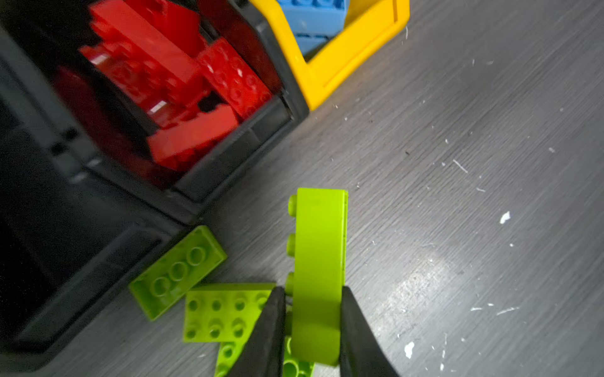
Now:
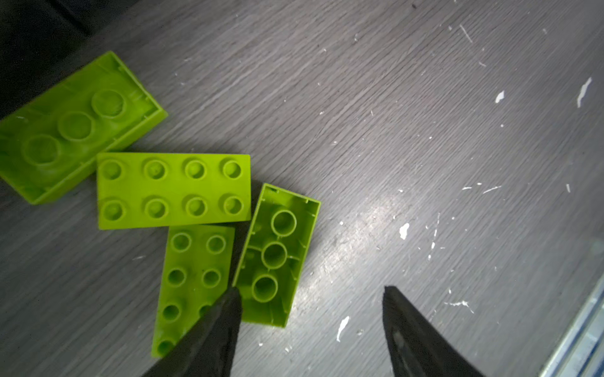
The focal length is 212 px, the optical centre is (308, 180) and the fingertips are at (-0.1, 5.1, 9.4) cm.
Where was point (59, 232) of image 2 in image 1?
[160, 333]
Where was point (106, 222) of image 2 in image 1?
[186, 339]
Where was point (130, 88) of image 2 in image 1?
[208, 243]
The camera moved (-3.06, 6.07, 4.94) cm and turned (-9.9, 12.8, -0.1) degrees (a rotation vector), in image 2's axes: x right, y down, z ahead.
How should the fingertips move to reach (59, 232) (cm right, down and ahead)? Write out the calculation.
Same point in image 1: (160, 333)
Lens distortion: small, but non-square pixels can throw off triangulation
Depth by eye ≈ 10.2 cm
Right of the camera ≈ -12.0 cm
Down from the camera ≈ 2.3 cm
From the fingertips = (right, down, depth) - fingertips = (-12.0, 2.3, 10.2) - (-0.1, 5.1, 9.4) = (-11.9, -2.8, 0.8) cm
Between the fingers? no
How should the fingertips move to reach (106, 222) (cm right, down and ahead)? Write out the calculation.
Same point in image 1: (186, 339)
Lens distortion: small, but non-square pixels can throw off triangulation
Depth by eye ≈ 9.0 cm
Right of the camera = (x - centre x) * depth / focal length = (106 - 308) * 9.0 / 212 = -8.6 cm
Down from the camera = (y - centre y) * depth / focal length = (222 - 180) * 9.0 / 212 = 1.8 cm
From the fingertips = (right, down, depth) - fingertips = (-8.6, 1.8, 9.0) - (-0.1, 5.1, 9.4) = (-8.5, -3.3, -0.4) cm
Between the fingers? no
